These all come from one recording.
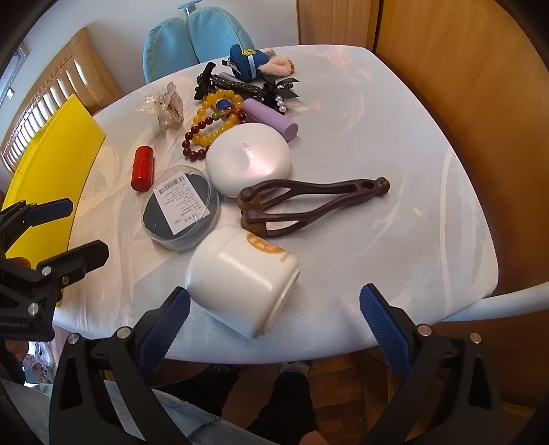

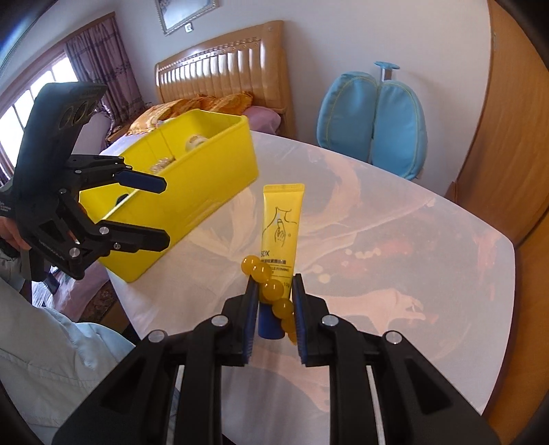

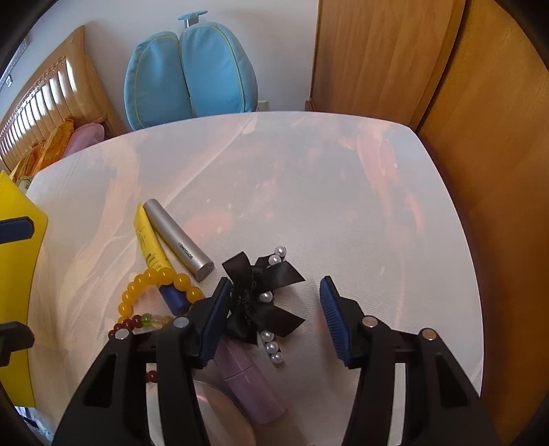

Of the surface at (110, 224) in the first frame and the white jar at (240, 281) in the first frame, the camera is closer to the white jar at (240, 281) in the first frame.
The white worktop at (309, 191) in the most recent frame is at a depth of 17.8 centimetres.
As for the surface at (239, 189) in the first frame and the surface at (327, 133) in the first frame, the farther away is the surface at (327, 133) in the first frame.
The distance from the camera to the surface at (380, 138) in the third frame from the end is 19.8 centimetres.
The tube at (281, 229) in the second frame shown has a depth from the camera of 12.8 centimetres.
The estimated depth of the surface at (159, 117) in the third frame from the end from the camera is 20.7 centimetres.
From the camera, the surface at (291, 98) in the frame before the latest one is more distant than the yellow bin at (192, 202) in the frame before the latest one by 83.7 centimetres.
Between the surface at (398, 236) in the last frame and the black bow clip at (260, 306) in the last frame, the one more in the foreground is the black bow clip at (260, 306) in the last frame.
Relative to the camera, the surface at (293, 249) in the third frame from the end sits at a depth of 16.5 centimetres.
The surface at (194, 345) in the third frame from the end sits 14.3 centimetres from the camera.
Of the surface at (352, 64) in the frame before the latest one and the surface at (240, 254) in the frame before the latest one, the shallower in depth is the surface at (240, 254) in the frame before the latest one.
